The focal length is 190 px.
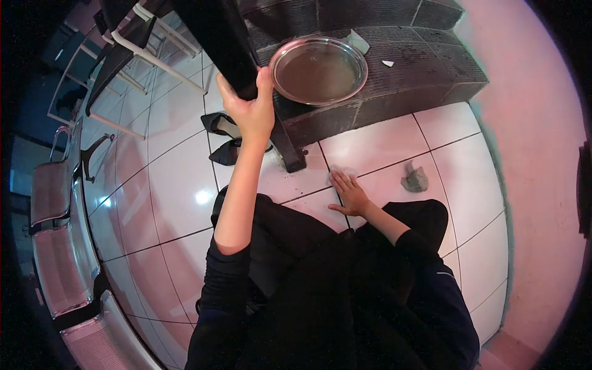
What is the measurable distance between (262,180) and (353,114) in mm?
369

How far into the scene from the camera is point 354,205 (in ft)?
1.766

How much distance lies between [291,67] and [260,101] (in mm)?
271

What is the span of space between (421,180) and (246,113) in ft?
1.843

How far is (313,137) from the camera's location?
603 mm

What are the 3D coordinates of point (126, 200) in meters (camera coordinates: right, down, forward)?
(-1.019, 0.062, 0.756)

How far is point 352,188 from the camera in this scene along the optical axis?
0.565 meters

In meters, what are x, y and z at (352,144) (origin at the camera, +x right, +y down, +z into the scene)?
(0.175, -0.157, 0.625)

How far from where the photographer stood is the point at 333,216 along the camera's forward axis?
1.987 feet

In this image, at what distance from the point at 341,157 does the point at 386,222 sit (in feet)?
0.898

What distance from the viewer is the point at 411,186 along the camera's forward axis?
57.6 centimetres

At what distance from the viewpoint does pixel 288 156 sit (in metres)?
0.521

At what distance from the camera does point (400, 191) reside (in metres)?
0.582

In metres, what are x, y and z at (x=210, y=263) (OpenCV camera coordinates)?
(-0.141, 0.114, 0.256)

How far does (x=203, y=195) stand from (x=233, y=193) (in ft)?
1.609

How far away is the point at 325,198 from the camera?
2.012 ft

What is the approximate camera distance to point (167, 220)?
68.2 centimetres
